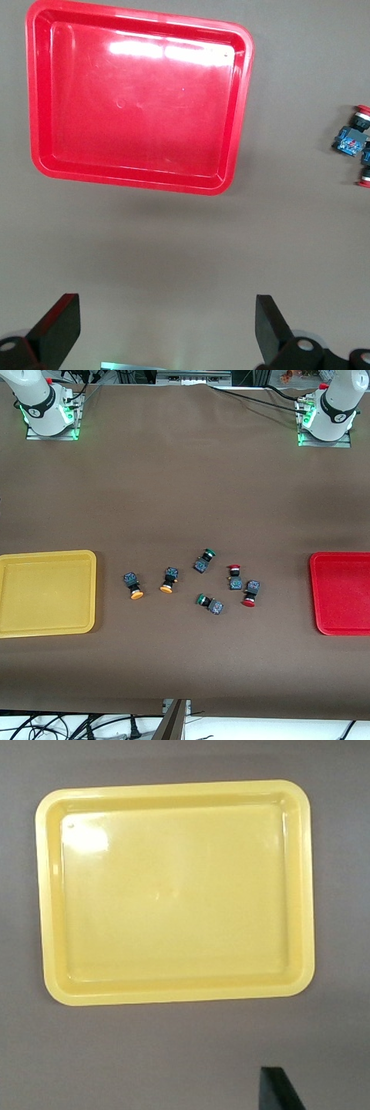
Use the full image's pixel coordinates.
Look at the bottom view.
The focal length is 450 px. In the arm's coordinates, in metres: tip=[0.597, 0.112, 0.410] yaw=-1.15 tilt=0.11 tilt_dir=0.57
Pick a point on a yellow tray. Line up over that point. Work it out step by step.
Yellow tray: at (171, 894)
Where the gripper would land: (156, 955)
Offset right in the picture ≈ 0.021 m
Offset up in the picture ≈ 0.078 m
Picture right, in the arm's axes = (cos(yaw), sin(yaw)) = (cos(-1.15), sin(-1.15)) = (0.408, -0.913)
Picture up, in the arm's axes = (-sin(yaw), cos(yaw)) = (0.913, 0.408)
Move = offset right · picture right + offset up · picture up = 0.021 · (0.408, -0.913) + 0.078 · (0.913, 0.408) = (0.080, 0.013) m
New position = tip + move = (0.597, 0.112) + (0.080, 0.013) = (0.677, 0.125) m
Distance to move = √(0.080² + 0.013²) = 0.081 m
Lined up before moving (within 0.02 m)? 0.081 ≥ 0.02, so no
